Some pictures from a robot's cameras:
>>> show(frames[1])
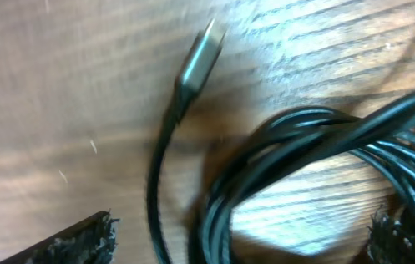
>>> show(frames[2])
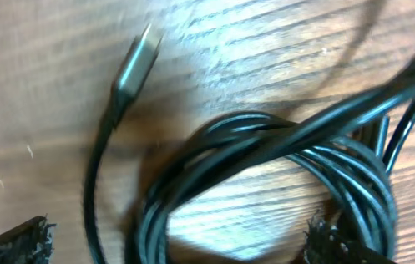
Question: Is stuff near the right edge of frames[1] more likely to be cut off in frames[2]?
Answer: No.

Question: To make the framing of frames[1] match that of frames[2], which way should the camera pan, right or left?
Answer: Right.

